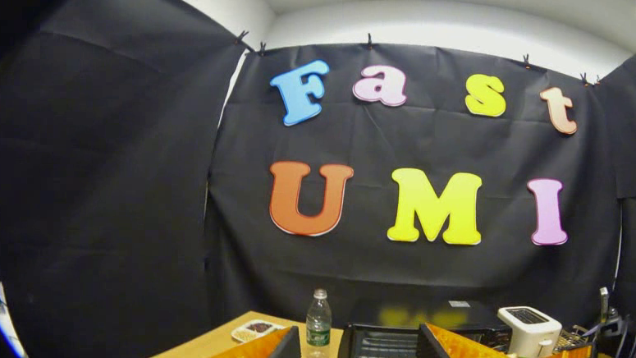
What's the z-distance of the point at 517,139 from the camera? 79.5 cm
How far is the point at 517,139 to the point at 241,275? 122.0 cm
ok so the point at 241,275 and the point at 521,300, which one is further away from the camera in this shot The point at 241,275
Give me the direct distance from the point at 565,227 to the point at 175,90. 152.1 cm
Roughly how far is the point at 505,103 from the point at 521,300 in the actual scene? 89.4 cm
